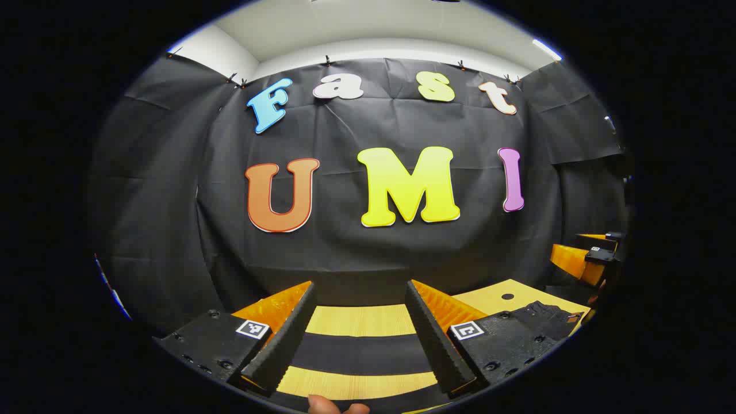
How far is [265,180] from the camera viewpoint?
557 millimetres

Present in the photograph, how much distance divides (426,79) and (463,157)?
475 mm

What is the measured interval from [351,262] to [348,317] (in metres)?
0.200

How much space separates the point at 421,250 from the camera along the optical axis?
0.583 metres

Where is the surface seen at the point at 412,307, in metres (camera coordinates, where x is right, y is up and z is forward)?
(0.034, -0.082, 0.116)

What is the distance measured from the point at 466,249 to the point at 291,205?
0.642 meters

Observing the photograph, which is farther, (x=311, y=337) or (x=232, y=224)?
(x=232, y=224)

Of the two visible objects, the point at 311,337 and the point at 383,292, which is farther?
the point at 383,292

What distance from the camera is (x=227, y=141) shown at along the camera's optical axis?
54.5 cm

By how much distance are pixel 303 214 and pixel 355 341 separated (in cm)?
44.7

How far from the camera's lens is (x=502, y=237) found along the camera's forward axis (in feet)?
1.998

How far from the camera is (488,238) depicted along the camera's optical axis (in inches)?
23.60

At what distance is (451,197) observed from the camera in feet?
1.940

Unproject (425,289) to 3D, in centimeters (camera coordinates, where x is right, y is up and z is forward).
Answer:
(4.5, -6.9, 12.3)

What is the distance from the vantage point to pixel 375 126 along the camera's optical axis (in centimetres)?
59.2

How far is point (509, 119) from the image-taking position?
59.4cm

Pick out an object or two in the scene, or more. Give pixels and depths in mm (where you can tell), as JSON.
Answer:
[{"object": "dark jeans", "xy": [543, 317]}, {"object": "black cloth wall", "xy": [368, 253], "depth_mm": 569}, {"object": "pale wooden counter", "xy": [359, 318], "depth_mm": 449}]
